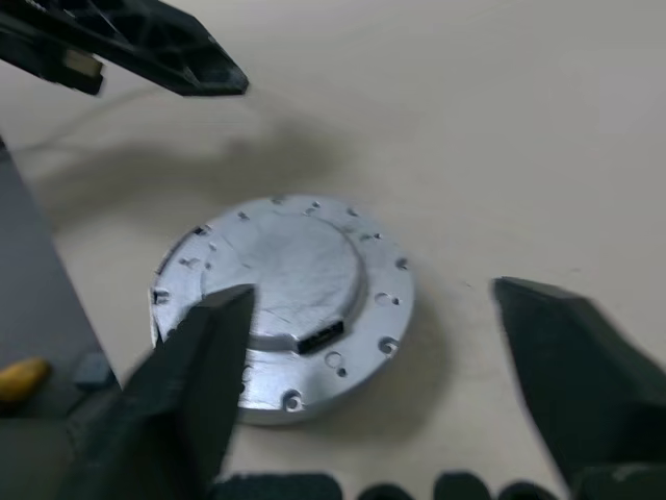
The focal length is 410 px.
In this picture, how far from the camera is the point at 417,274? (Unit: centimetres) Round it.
around 18 cm

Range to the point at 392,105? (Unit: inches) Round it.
around 11 in

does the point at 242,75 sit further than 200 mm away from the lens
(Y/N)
N

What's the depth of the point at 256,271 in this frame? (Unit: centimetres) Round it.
around 15 cm

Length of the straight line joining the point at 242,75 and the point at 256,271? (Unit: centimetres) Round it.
around 8 cm

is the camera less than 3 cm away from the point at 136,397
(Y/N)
N

